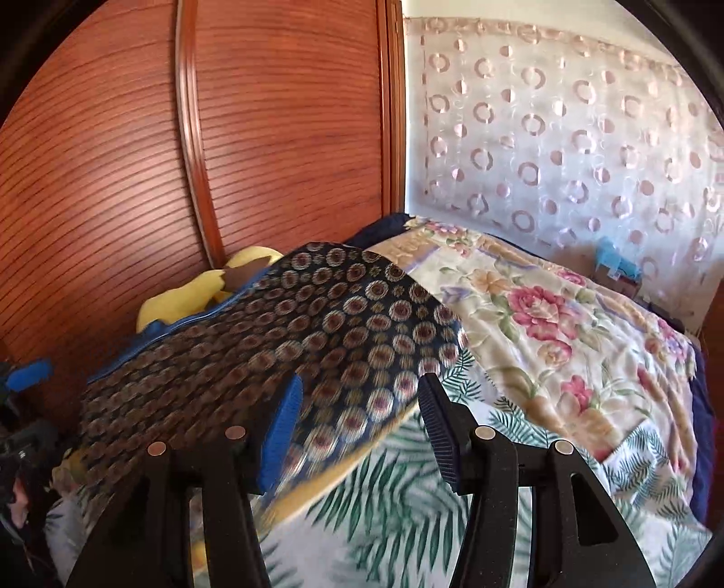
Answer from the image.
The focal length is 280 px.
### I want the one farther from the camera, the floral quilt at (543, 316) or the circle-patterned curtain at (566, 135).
the circle-patterned curtain

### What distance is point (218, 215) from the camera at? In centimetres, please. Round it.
roughly 58 cm

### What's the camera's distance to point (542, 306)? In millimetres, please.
roughly 706 mm

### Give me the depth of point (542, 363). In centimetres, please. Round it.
roughly 54 cm

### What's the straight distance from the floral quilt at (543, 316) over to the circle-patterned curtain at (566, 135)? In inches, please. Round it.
roughly 45 in

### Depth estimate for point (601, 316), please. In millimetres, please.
roughly 643 mm

